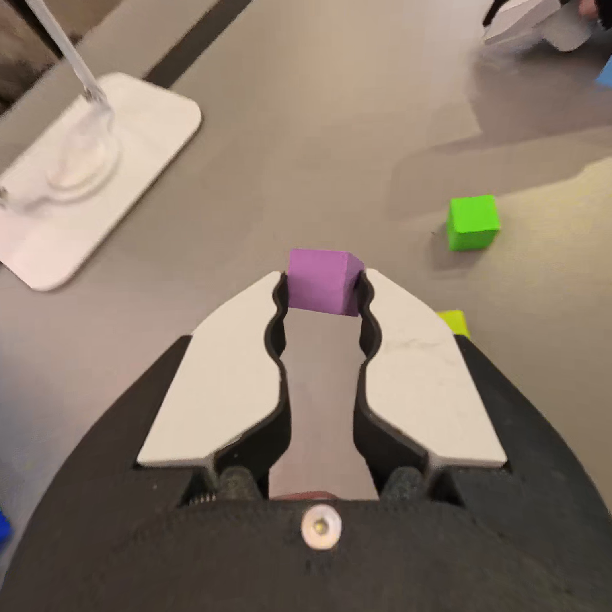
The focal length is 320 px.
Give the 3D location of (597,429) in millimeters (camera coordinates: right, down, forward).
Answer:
(159, 67, 167)

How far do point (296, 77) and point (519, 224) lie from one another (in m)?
0.245

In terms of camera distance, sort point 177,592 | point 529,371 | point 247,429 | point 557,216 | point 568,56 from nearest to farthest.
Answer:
point 177,592 < point 247,429 < point 529,371 < point 557,216 < point 568,56

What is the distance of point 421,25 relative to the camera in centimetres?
29.2

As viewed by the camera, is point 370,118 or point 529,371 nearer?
point 529,371

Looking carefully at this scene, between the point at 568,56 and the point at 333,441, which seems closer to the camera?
the point at 333,441

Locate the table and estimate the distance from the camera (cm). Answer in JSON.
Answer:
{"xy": [314, 91], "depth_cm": 29.8}

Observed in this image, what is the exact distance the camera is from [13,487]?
9.45 inches

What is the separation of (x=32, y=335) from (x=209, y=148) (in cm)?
21.8

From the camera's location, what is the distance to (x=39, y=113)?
0.386 meters

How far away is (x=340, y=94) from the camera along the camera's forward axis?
28.9 cm

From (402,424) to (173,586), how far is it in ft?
0.151

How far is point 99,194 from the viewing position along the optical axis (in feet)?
1.024

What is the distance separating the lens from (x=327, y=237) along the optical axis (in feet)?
0.804

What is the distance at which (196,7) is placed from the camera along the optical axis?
0.385 metres

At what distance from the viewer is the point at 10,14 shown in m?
2.125

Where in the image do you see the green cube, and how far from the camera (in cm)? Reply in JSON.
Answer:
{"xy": [473, 222], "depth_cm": 19.5}

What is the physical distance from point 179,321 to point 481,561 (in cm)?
24.1

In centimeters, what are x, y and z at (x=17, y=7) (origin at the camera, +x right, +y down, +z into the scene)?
(-112.2, -117.4, 132.7)
